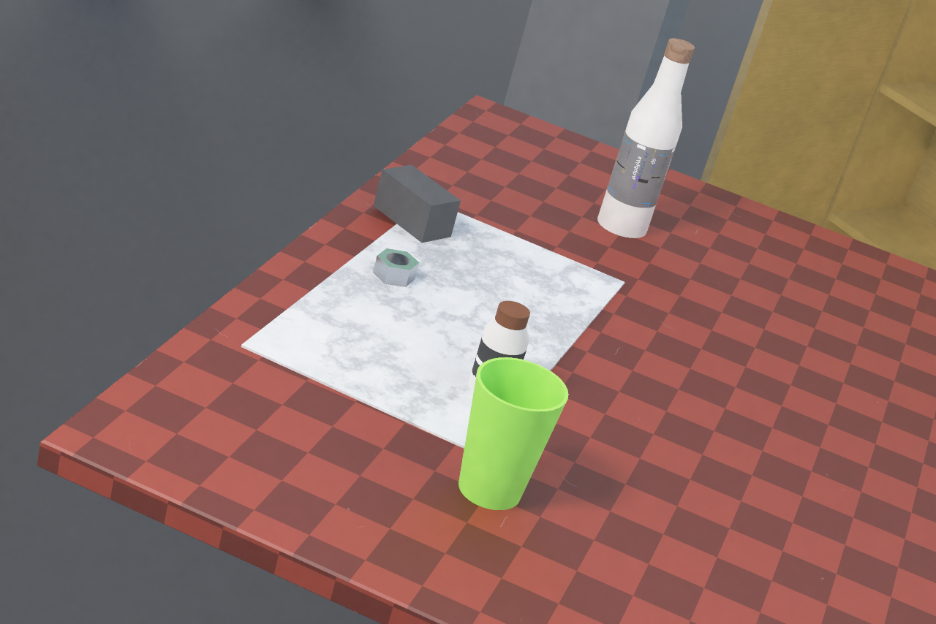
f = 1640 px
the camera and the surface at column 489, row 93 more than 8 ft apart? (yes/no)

yes

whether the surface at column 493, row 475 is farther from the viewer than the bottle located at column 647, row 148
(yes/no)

no

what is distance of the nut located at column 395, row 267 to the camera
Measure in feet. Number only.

5.4

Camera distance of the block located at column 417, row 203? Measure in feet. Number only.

5.7

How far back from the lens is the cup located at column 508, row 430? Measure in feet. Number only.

4.4

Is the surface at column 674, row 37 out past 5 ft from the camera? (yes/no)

yes

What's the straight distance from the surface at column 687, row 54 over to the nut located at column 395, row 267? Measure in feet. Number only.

1.4

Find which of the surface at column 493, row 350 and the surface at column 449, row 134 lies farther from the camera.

surface at column 449, row 134

